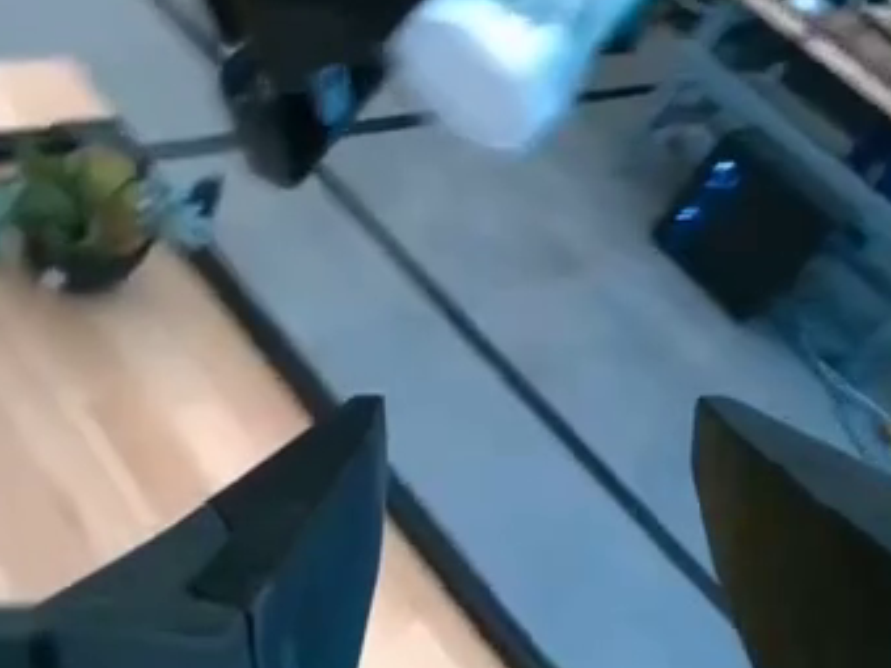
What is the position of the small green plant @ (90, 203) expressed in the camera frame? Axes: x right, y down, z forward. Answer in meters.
(-0.243, -0.067, 0.582)

